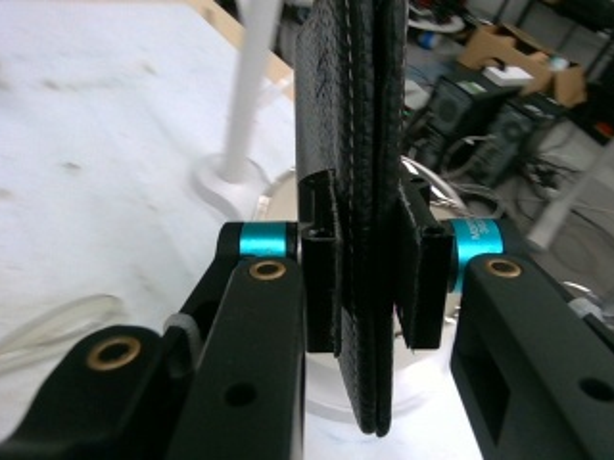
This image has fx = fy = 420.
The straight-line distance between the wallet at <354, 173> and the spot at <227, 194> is 26 centimeters.
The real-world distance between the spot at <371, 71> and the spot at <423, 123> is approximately 160 centimeters.
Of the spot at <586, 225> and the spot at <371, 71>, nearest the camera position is the spot at <371, 71>.
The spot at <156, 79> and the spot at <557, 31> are 299 centimeters apart.
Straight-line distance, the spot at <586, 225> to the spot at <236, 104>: 186 centimeters.
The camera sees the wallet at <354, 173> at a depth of 9 centimeters.
